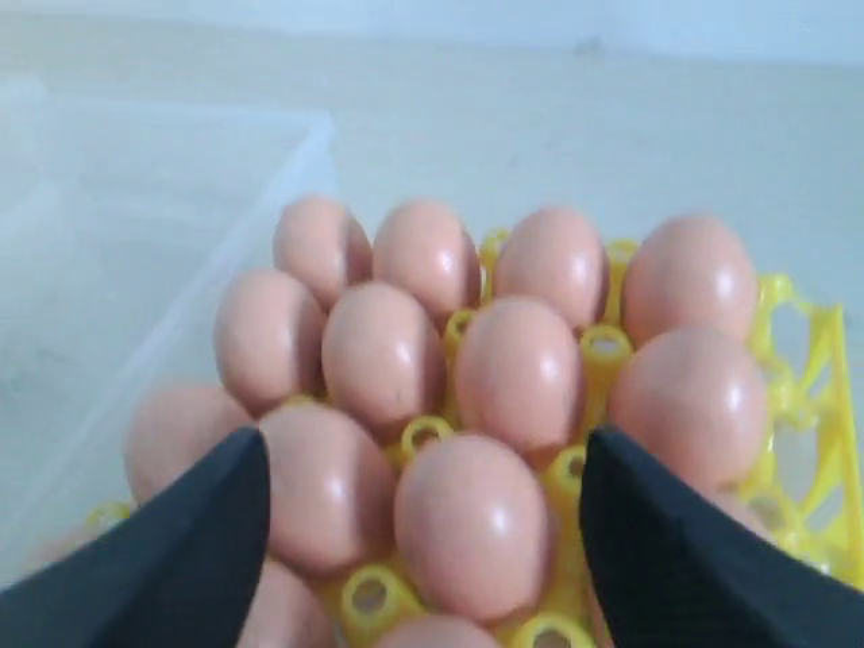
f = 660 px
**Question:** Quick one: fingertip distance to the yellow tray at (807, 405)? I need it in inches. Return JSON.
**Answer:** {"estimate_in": 6.4}

